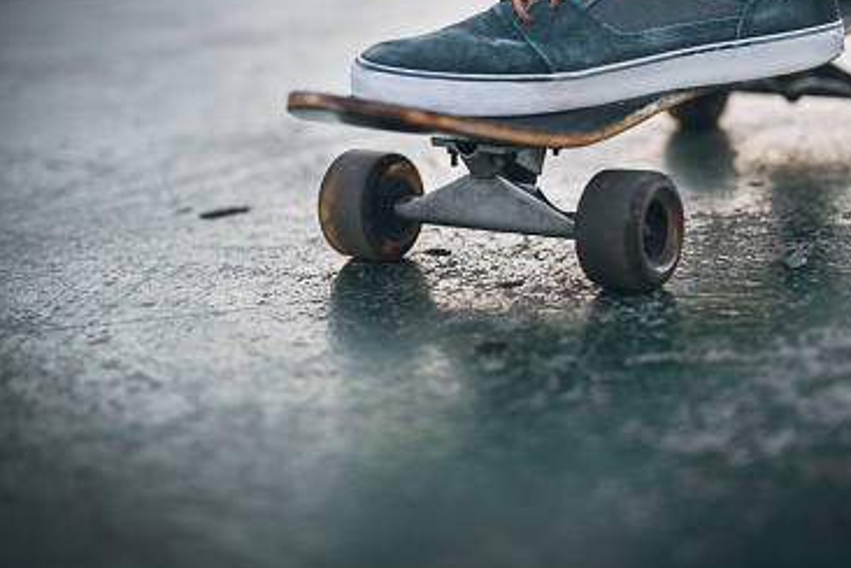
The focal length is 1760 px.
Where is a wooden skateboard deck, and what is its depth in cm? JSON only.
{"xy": [570, 122], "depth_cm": 91.7}
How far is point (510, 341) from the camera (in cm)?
84.9
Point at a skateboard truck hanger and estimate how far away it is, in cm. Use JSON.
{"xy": [491, 194], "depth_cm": 93.5}
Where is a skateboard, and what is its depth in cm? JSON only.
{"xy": [612, 201], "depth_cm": 88.9}
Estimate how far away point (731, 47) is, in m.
0.96
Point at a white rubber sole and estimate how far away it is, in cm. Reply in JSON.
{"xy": [598, 77], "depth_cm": 92.3}
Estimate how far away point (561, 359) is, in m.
0.82
